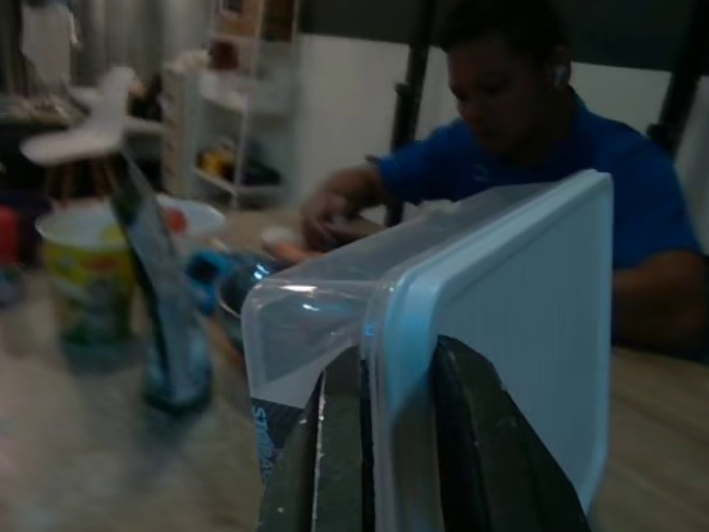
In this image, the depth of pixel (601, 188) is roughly 27.1 centimetres.
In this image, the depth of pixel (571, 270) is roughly 21.1 centimetres.
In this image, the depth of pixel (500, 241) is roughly 15.0 centimetres.
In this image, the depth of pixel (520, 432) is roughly 8.1 centimetres.
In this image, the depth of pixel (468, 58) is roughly 80.2 centimetres.
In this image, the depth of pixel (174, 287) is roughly 45.5 centimetres.
